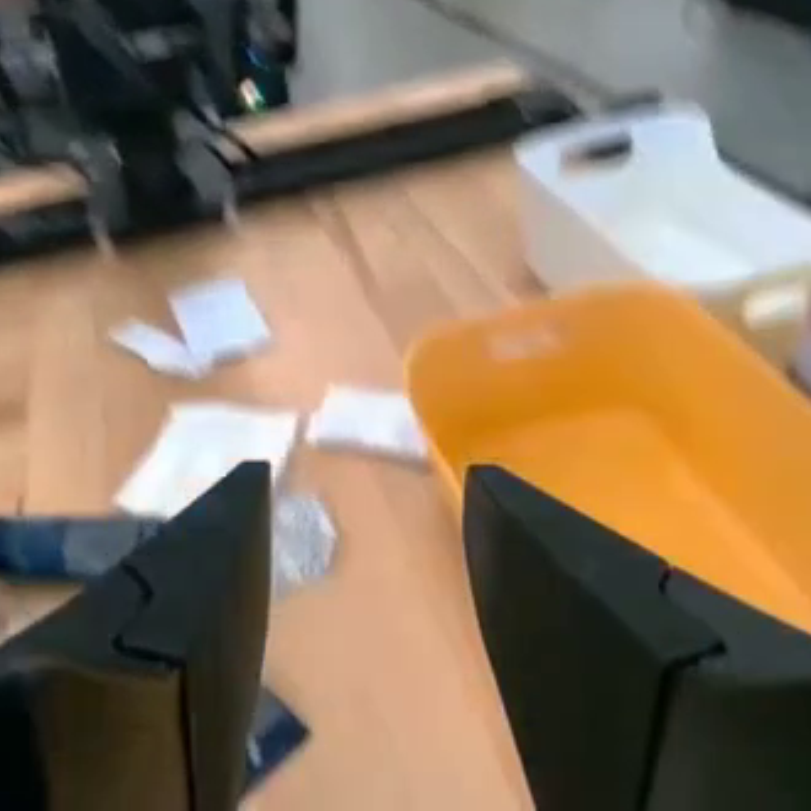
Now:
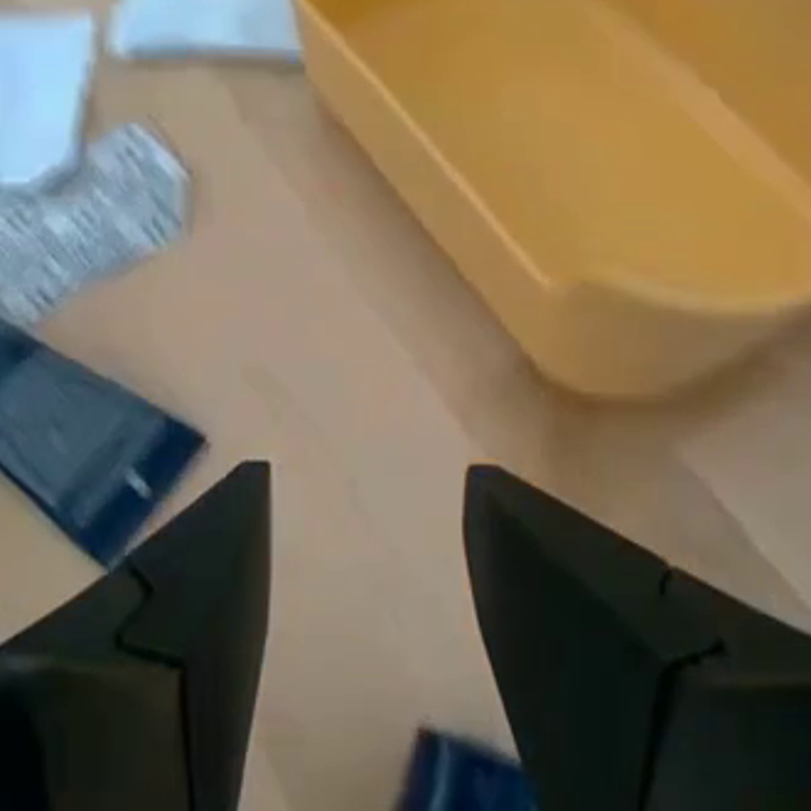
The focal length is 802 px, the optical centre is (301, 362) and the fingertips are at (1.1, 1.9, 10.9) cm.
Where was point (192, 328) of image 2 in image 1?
[318, 648]
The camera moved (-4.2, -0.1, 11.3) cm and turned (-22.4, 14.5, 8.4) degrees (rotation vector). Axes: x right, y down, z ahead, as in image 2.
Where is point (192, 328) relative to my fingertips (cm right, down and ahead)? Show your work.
Same point in image 1: (318, 648)
Lens distortion: small
Without the rotation = (318, 648) rotated by (22.4, -14.5, -8.4) degrees = (133, 335)
Disparity in x = 133 - 192 = -59 px
Pixels from centre = 133 - 301 = -168 px
Depth = (focal length * move right - pixels from centre * move ahead) / disparity = (802 * (-4.2) - (-168) * 11.3) / (-59) = (-3368.4 - (-1898.4)) / (-59) = -1470 / (-59) = 24.9 cm
Right of the camera = (x - centre x) * depth / focal length = (192 - 301) * 24.9 / 802 = -3.4 cm
Down from the camera = (y - centre y) * depth / focal length = (328 - 362) * 24.9 / 802 = -1.1 cm
Offset = (right, down, depth) - fingertips = (-3.4, -1.1, 24.9) - (1.1, 1.9, 10.9) = (-4.5, -3.0, 14.0) cm
Between the fingers? no
